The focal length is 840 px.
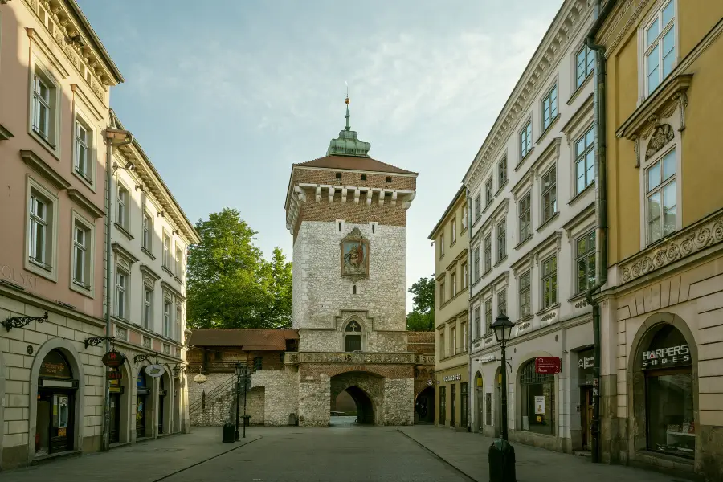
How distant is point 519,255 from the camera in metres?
28.3

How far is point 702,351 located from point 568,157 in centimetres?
976

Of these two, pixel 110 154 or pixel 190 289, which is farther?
pixel 190 289

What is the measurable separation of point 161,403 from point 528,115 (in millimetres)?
19500

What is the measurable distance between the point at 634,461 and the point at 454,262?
85.0 ft

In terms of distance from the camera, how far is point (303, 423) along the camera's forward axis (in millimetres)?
50469

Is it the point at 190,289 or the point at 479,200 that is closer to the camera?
the point at 479,200

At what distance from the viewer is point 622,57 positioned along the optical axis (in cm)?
1820

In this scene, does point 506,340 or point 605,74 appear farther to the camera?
point 605,74

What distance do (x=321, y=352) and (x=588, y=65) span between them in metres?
33.8

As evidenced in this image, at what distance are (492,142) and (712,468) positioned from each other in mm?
21341

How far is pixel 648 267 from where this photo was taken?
52.5ft

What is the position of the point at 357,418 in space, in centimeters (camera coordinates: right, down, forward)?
(-26, 1290, 6084)

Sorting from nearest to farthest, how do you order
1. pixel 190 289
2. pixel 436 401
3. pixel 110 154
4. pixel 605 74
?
pixel 605 74 → pixel 110 154 → pixel 436 401 → pixel 190 289

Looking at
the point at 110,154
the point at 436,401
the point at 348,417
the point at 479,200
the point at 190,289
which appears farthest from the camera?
the point at 348,417

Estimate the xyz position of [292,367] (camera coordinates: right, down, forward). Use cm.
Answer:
(-429, 791, 5219)

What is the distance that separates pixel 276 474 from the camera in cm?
1712

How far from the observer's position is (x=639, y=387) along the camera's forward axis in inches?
659

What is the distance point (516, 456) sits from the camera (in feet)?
70.0

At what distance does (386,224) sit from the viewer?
183ft

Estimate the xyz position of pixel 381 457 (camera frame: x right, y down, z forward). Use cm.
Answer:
(55, 583, 2248)

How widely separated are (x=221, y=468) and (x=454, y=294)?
25.5 metres

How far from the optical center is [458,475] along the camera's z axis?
55.6 feet
